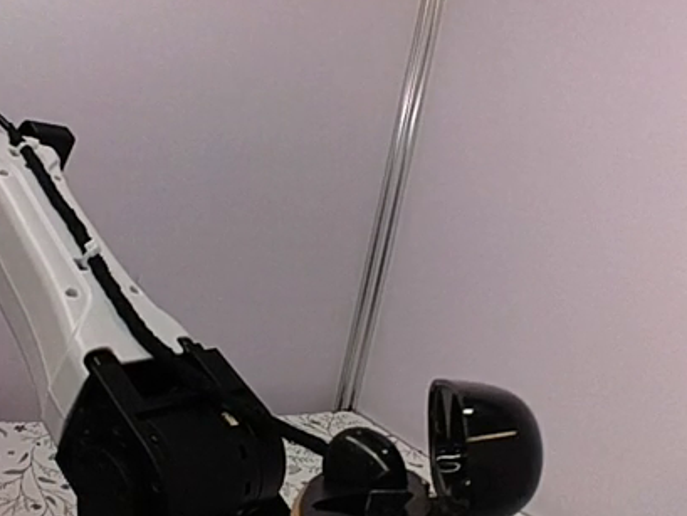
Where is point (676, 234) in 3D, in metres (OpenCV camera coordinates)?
(0.417, -0.032, 0.637)

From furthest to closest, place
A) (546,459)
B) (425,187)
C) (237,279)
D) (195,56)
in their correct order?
1. (425,187)
2. (237,279)
3. (195,56)
4. (546,459)

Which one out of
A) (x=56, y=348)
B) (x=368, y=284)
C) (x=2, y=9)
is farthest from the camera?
(x=368, y=284)

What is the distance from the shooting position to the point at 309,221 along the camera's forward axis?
974mm

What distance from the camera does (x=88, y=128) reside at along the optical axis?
72.2 cm

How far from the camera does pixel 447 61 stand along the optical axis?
0.99m

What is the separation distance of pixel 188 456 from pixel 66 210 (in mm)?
144

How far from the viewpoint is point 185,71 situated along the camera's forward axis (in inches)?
30.98

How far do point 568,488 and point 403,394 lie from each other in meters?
0.35

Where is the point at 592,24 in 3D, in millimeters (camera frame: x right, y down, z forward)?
(370, -353, 756)

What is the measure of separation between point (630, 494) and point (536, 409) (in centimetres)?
18.8

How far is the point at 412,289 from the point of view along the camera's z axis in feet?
3.27

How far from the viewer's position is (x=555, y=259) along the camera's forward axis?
776 millimetres

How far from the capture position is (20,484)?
53.8cm

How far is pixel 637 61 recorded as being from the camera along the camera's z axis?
2.280ft

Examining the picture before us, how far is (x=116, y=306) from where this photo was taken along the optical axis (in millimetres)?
227

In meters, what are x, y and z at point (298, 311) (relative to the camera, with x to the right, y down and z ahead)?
(-0.079, 0.094, 0.997)

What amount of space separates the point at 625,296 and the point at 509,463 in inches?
27.77

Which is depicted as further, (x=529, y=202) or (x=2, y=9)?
(x=529, y=202)

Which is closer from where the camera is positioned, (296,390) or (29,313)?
(29,313)

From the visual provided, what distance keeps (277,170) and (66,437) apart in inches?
29.41

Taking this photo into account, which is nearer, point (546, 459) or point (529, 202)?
point (546, 459)

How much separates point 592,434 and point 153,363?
658mm
